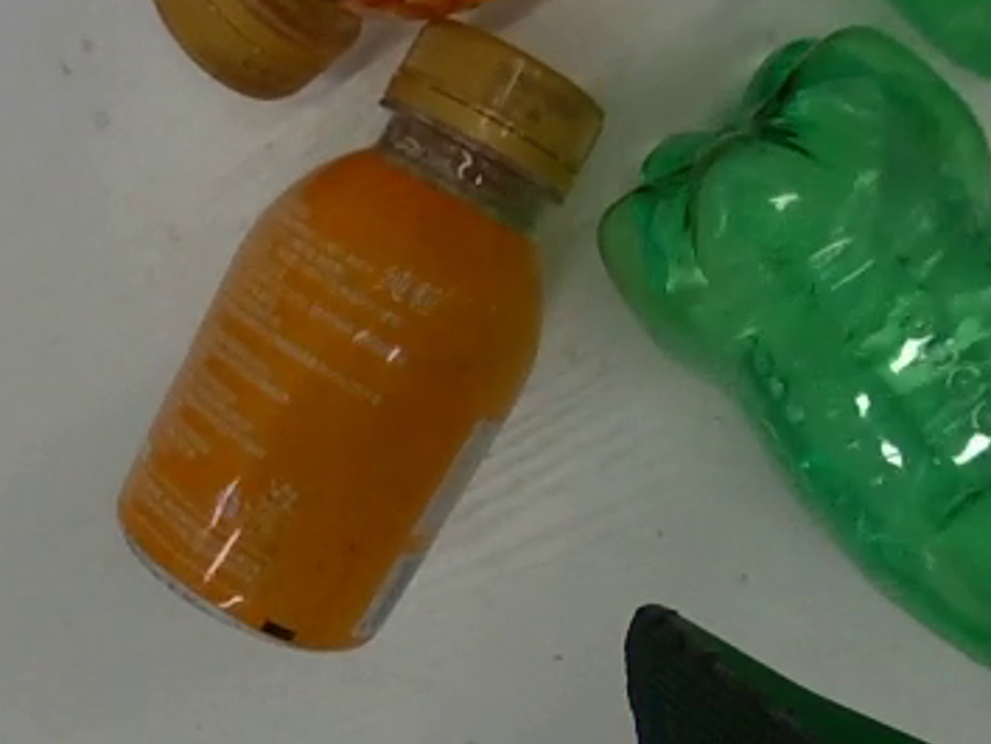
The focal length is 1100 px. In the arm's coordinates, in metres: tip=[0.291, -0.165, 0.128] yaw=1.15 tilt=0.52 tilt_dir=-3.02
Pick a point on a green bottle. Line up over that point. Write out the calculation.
Green bottle: pixel (821, 247)
Spot straight below the gripper: (395, 497)
Offset right in the image ≈ 0.067 m
Offset up in the image ≈ 0.049 m
Image right, in the arm's axes = (cos(yaw), sin(yaw)) = (cos(1.15), sin(1.15)) = (0.408, 0.913)
Image up, in the arm's axes = (-sin(yaw), cos(yaw)) = (-0.913, 0.408)
Move = offset right × image right + offset up × image up = 0.067 × (0.408, 0.913) + 0.049 × (-0.913, 0.408) = (-0.017, 0.081) m
Goal = tip + move = (0.291, -0.165) + (-0.017, 0.081) = (0.274, -0.084) m
Length of the move = √((-0.017)² + 0.081²) = 0.083 m
Lined up already (within 0.02 m)? 0.083 ≥ 0.02, so no
